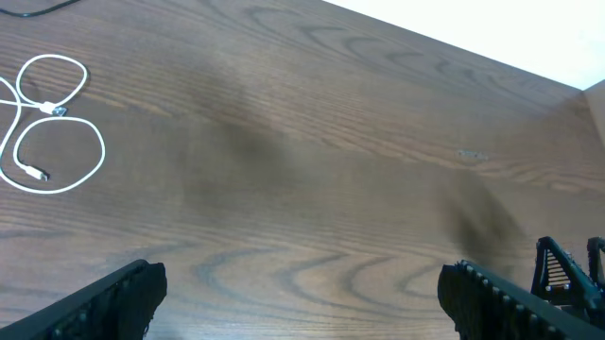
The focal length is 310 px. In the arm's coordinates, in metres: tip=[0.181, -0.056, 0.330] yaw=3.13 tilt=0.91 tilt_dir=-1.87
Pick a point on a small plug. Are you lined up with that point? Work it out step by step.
Small plug: at (34, 173)
Going straight down, the gripper lands at: (210, 293)
Offset right in the picture ≈ -0.224 m
Offset up in the picture ≈ 0.131 m
Picture right, in the arm's axes = (cos(yaw), sin(yaw)) = (cos(3.13), sin(3.13)) = (-1.000, 0.012)
Picture up, in the arm's axes = (-sin(yaw), cos(yaw)) = (-0.012, -1.000)
Move = offset right * picture right + offset up * picture up = -0.224 * (-1.000, 0.012) + 0.131 * (-0.012, -1.000) = (0.222, -0.134) m
New position = tip + move = (0.181, -0.056) + (0.222, -0.134) = (0.403, -0.190) m
Length of the move = sqrt(0.222^2 + (-0.134)^2) = 0.259 m
Lined up (within 0.02 m)? 0.259 >= 0.02, so no
